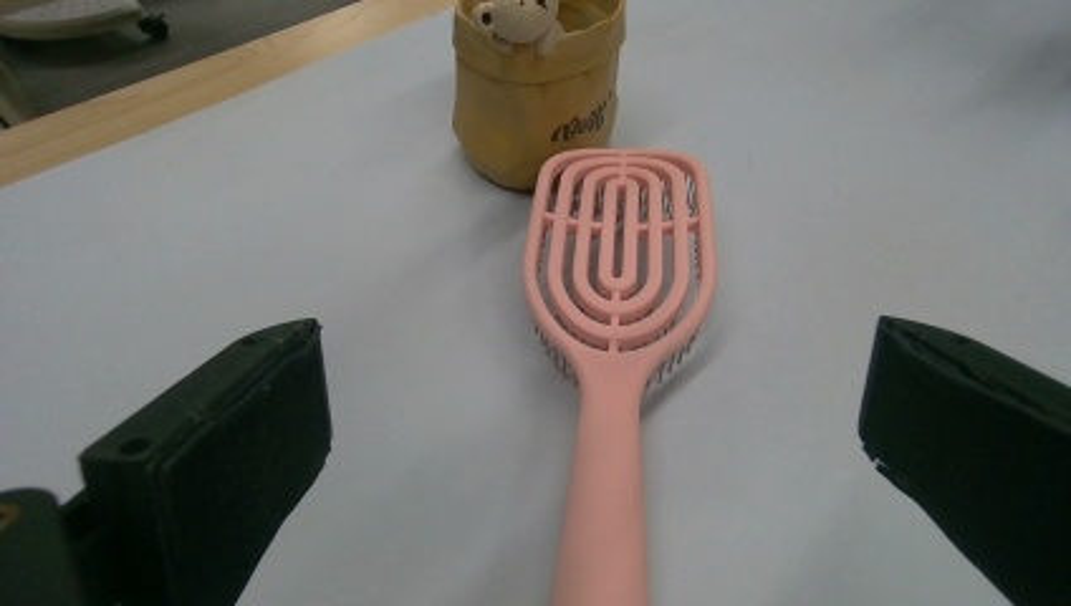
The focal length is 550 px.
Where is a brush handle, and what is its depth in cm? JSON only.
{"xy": [599, 576], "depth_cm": 14.7}
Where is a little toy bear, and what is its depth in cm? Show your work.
Position in the image: (526, 29)
Opposite edges: (483, 27), (559, 27)
Size in pixels = 559 - 483 = 76 px
Physical size ≈ 3.1 cm
Depth = focal length * physical size / size in pixels = 550 * 3.1 / 76 = 22.4 cm
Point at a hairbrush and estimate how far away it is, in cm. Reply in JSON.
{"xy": [620, 253], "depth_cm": 21.8}
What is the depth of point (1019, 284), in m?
0.245
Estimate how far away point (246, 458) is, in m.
0.069
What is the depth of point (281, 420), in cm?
7.6
